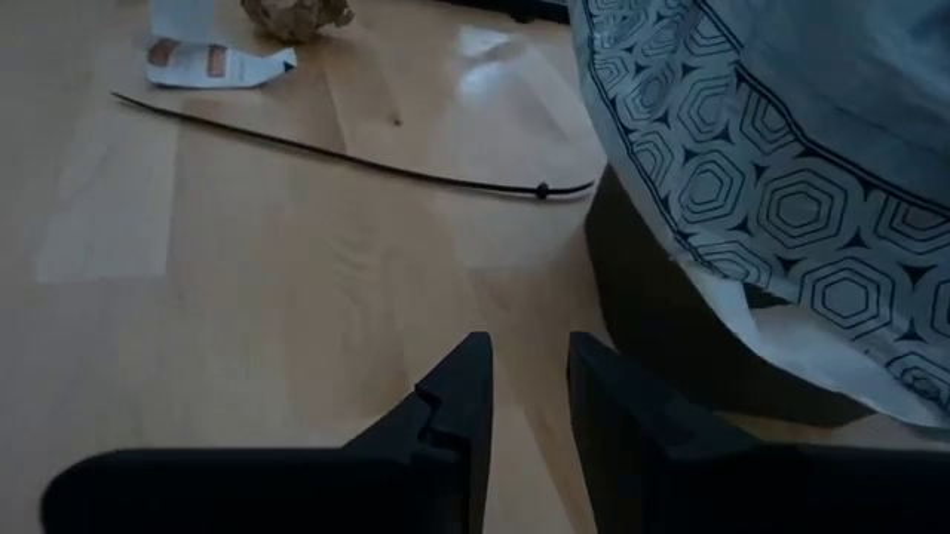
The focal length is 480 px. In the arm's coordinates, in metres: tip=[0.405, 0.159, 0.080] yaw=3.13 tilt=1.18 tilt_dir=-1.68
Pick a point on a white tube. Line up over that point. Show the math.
White tube: at (215, 64)
Spot straight below the gripper: (452, 497)
Offset right in the picture ≈ -0.164 m
Offset up in the picture ≈ 0.234 m
Picture right, in the arm's axes = (cos(yaw), sin(yaw)) = (cos(3.13), sin(3.13)) = (-1.000, 0.012)
Picture up, in the arm's axes = (-sin(yaw), cos(yaw)) = (-0.012, -1.000)
Move = offset right * picture right + offset up * picture up = -0.164 * (-1.000, 0.012) + 0.234 * (-0.012, -1.000) = (0.161, -0.236) m
New position = tip + move = (0.405, 0.159) + (0.161, -0.236) = (0.566, -0.077) m
Length of the move = sqrt(0.161^2 + (-0.236)^2) = 0.286 m
Lined up already (within 0.02 m)? 0.286 >= 0.02, so no
